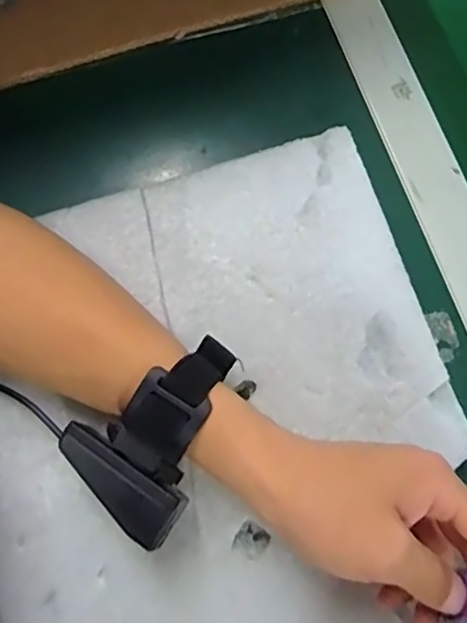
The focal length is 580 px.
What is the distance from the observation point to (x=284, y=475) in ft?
0.930

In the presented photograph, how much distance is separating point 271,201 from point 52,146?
0.492 feet

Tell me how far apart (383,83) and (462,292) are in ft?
0.493

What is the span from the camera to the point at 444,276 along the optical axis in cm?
36.1

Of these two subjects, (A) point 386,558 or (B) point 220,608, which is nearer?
(A) point 386,558

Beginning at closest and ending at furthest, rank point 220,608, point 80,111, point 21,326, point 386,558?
point 386,558, point 21,326, point 220,608, point 80,111

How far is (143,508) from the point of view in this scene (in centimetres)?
30.9

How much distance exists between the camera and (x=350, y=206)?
352mm

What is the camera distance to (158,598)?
338 millimetres

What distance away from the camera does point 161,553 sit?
339 millimetres

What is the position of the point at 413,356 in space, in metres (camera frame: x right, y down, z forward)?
(0.106, 0.024, 0.344)

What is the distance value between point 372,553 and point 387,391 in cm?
10.3

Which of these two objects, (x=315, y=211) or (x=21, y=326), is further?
(x=315, y=211)

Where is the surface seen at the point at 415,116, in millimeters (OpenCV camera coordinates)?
(125, -134, 373)

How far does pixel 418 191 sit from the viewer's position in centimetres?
36.7

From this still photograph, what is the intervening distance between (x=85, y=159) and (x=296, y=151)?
139 millimetres

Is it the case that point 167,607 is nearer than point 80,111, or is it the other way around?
point 167,607

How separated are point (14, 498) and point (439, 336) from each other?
25.8cm

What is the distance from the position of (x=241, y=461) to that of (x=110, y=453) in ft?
0.236

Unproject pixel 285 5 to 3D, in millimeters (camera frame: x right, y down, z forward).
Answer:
(37, -219, 379)

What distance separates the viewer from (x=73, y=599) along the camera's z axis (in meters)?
0.336

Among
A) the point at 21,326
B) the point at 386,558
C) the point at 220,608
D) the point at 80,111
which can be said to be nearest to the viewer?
the point at 386,558

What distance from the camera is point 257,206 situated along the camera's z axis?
1.164 feet
